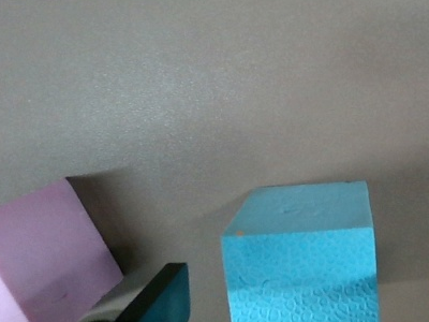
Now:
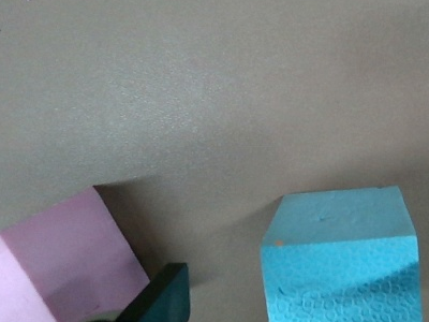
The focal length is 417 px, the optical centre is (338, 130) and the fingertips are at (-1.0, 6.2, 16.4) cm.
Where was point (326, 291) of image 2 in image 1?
[285, 281]
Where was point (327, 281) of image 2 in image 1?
[286, 271]
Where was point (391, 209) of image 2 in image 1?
[355, 202]
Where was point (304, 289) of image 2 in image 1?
[264, 278]
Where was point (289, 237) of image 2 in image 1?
[250, 228]
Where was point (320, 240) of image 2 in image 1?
[279, 231]
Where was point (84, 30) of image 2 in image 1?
[57, 23]
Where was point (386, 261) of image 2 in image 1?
[343, 252]
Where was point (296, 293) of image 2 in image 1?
[256, 282]
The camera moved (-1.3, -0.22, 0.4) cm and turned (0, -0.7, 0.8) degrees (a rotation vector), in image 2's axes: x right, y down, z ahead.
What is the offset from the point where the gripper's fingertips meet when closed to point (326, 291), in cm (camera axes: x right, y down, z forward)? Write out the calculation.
In image 1: (285, 281)
Lens distortion: small
With the camera's turn undone = (285, 281) rotated by (0, 0.7, -0.8) degrees = (292, 281)
Shift in x = 292 - 326 = -34 px
Pixels from centre = 292 - 338 = -46 px
Depth = (focal length * move right - pixels from centre * move ahead) / shift = (417 * (-1.3) - (-46) * 0.4) / (-34) = (-542.1 - (-18.4)) / (-34) = -523.7 / (-34) = 15.4 cm
Right of the camera = (x - centre x) * depth / focal length = (326 - 338) * 15.4 / 417 = -0.4 cm
Down from the camera = (y - centre y) * depth / focal length = (291 - 130) * 15.4 / 417 = 5.9 cm
From the fingertips = (right, down, depth) - fingertips = (-0.4, 5.9, 15.4) - (-1.0, 6.2, 16.4) = (0.6, -0.3, -1.0) cm
Between the fingers? yes
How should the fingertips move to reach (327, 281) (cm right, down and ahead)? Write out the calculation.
In image 1: (286, 271)
Lens distortion: small
With the camera's turn undone = (286, 271) rotated by (0, 0.7, -0.8) degrees = (293, 271)
Shift in x = 293 - 327 = -34 px
Pixels from centre = 293 - 338 = -45 px
Depth = (focal length * move right - pixels from centre * move ahead) / shift = (417 * (-1.3) - (-45) * 0.4) / (-34) = (-542.1 - (-18)) / (-34) = -524.1 / (-34) = 15.4 cm
Right of the camera = (x - centre x) * depth / focal length = (327 - 338) * 15.4 / 417 = -0.4 cm
Down from the camera = (y - centre y) * depth / focal length = (281 - 130) * 15.4 / 417 = 5.6 cm
From the fingertips = (right, down, depth) - fingertips = (-0.4, 5.6, 15.4) - (-1.0, 6.2, 16.4) = (0.6, -0.6, -1.0) cm
Between the fingers? yes
